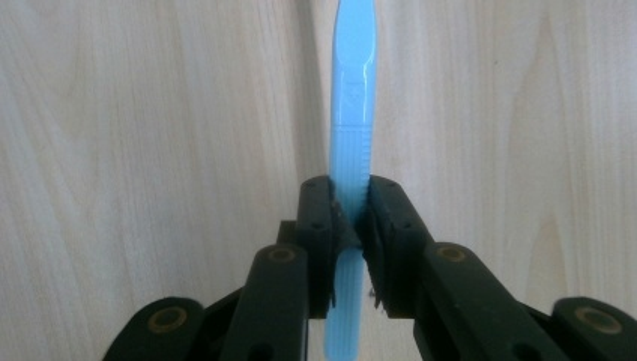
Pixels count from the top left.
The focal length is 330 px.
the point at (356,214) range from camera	4 in
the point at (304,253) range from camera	3 in
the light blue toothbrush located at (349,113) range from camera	3 in
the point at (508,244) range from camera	6 in
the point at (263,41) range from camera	5 in
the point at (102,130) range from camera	5 in
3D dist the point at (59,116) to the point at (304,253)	5 in
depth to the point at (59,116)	5 in
